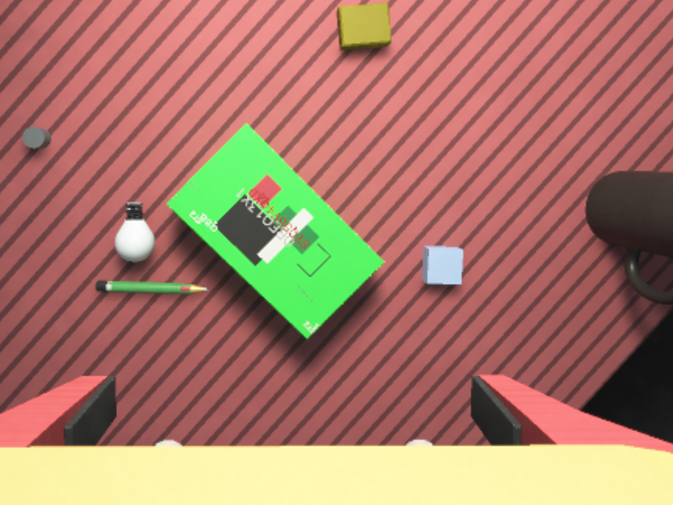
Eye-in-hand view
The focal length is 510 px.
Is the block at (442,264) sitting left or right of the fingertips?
right
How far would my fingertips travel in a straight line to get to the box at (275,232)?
259 millimeters
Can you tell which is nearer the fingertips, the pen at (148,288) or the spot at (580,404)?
the pen at (148,288)
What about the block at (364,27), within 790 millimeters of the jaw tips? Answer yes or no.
yes
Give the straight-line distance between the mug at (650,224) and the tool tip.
358 millimeters
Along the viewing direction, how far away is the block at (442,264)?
429 millimeters
